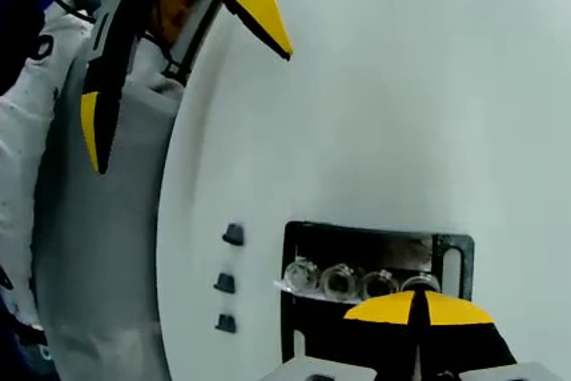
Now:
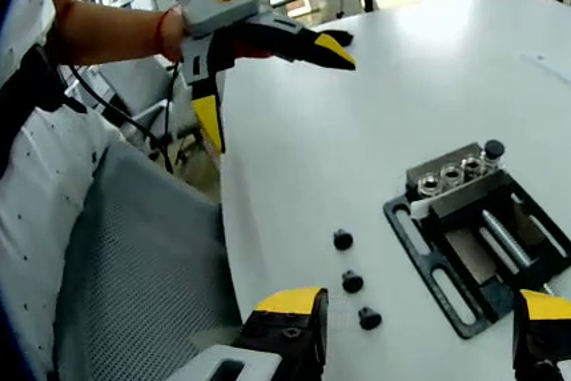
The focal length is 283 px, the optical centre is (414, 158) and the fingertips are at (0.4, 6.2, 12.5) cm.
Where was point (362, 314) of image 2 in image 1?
[224, 317]
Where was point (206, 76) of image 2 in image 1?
[101, 54]
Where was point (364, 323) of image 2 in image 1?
[223, 324]
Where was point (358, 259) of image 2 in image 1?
[242, 264]
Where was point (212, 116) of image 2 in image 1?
[92, 122]
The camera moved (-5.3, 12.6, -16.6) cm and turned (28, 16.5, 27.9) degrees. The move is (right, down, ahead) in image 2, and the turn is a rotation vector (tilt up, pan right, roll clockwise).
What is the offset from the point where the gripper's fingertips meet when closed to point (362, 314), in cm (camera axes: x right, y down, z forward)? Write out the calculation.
Match in image 1: (224, 317)
Lens distortion: too large to triangulate
Depth ≈ 19.6 cm
Right of the camera ≈ -4.1 cm
Down from the camera ≈ 12.3 cm
From the fingertips = (right, down, depth) − fingertips = (-4.1, 12.3, 19.6) − (0.4, 6.2, 12.5) = (-4.5, 6.1, 7.1) cm
Is that point where the fingertips would close? no
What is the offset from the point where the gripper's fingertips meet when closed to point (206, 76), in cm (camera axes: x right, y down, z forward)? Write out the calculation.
Match in image 1: (101, 54)
Lens distortion: too large to triangulate
Depth ≈ 17.4 cm
Right of the camera ≈ -16.5 cm
Down from the camera ≈ -6.5 cm
From the fingertips = (right, down, depth) − fingertips = (-16.5, -6.5, 17.4) − (0.4, 6.2, 12.5) = (-16.9, -12.7, 4.9) cm
Is that point where the fingertips would close? no
